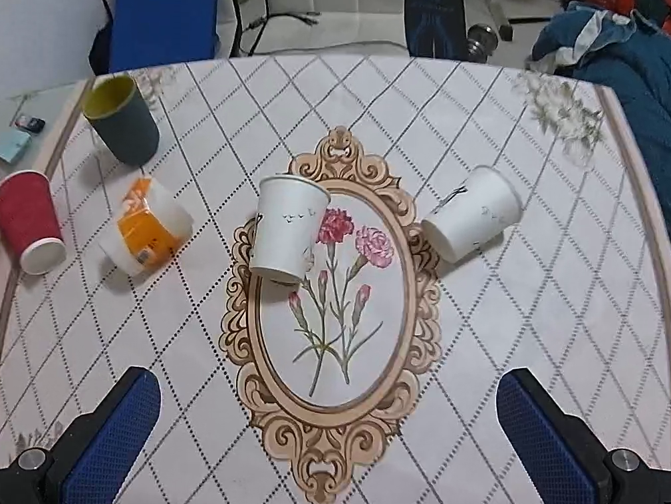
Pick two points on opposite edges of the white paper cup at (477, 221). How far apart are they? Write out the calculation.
True span ≈ 6.0 cm
Edges: (449, 193), (493, 237)
Apparent span = √((493 - 449)² + (237 - 193)²) = 62 px
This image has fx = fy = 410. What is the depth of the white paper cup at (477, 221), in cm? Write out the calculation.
Distance from the camera = focal length · true span / apparent span = 410 · 6.0 / 62 = 39.7 cm
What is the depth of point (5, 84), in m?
0.642
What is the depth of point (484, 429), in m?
0.339
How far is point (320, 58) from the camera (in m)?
0.536
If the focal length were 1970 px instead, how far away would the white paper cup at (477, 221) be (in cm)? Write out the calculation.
Distance from the camera = focal length · true span / apparent span = 1970 · 6.0 / 62 = 190.6 cm
